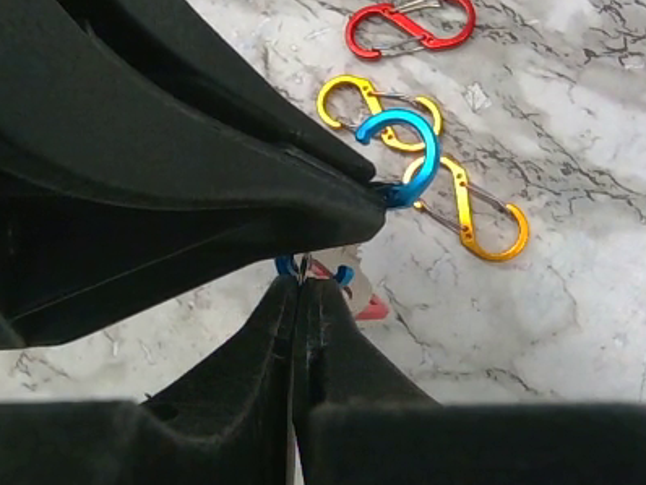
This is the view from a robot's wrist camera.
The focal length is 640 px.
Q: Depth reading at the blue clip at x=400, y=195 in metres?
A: About 0.154 metres from the camera.
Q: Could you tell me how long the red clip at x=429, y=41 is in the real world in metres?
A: I make the red clip at x=429, y=41 about 0.051 metres.
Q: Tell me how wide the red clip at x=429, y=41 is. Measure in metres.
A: I'd put it at 0.020 metres.
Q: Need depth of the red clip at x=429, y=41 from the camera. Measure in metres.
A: 0.247 metres, roughly.
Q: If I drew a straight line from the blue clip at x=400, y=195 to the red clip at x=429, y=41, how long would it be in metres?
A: I get 0.114 metres.
